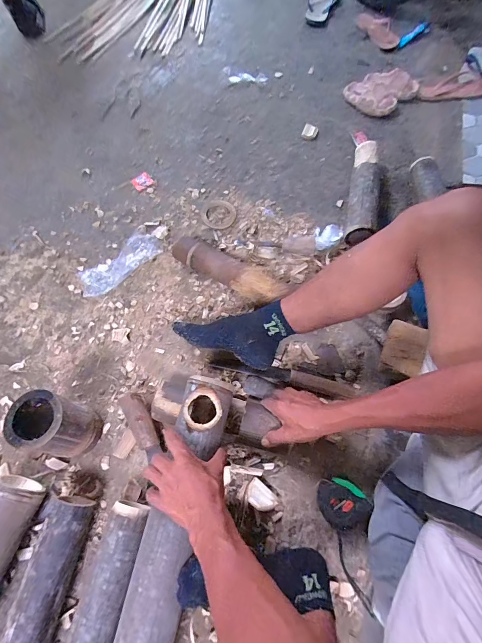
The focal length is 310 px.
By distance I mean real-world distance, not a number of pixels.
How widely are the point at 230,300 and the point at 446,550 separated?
565 millimetres

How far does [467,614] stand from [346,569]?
26.4 cm

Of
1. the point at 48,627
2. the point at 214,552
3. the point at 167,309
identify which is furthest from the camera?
the point at 167,309

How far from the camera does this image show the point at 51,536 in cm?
50.5

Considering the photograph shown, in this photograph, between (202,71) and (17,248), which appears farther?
(202,71)

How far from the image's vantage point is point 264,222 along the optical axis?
0.83m

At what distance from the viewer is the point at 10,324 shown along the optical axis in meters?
0.72

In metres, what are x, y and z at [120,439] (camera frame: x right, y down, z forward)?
(-0.242, 0.236, 0.620)

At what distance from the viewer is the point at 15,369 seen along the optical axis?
679 millimetres

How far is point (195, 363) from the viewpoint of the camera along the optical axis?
0.69 meters

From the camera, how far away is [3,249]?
0.80 meters

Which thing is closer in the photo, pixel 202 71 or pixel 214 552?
pixel 214 552

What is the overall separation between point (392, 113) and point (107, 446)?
122.3cm

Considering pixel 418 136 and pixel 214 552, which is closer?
pixel 214 552

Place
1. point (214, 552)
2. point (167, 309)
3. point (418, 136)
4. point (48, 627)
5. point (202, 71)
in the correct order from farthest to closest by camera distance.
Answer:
1. point (202, 71)
2. point (418, 136)
3. point (167, 309)
4. point (48, 627)
5. point (214, 552)

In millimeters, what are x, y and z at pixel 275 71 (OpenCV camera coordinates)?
(119, -860, 1066)

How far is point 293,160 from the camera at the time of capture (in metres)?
0.94

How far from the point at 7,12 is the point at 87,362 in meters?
1.44

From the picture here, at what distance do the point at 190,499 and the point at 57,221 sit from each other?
2.579ft

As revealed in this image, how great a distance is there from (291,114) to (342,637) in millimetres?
1287

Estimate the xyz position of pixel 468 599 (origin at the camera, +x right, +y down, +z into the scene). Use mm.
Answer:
(234, 285, 318)

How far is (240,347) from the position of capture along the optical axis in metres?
0.63

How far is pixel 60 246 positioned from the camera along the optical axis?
80.6 cm
